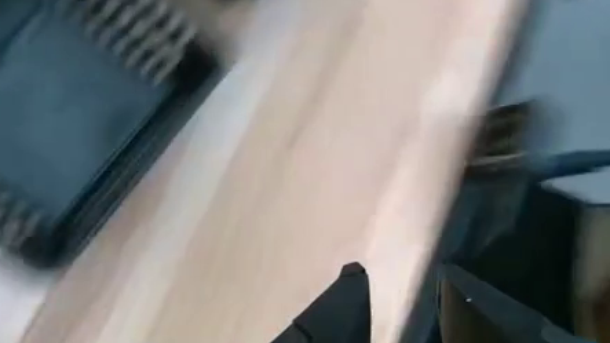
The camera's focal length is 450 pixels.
Q1. From this vantage point, how far off is the spot at pixel x=244, y=115 (millimeters)?
A1. 243 millimeters

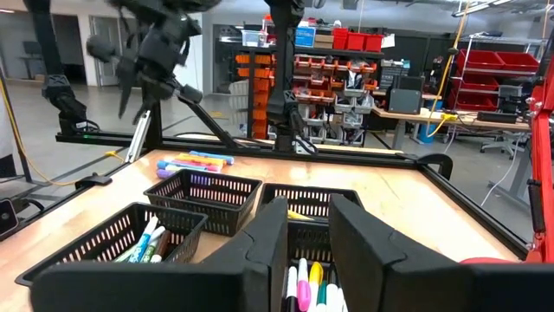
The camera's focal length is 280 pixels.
Q2. From this vantage point, how far off is the spot at pixel x=321, y=203 (millimeters)?
A2. 468 millimeters

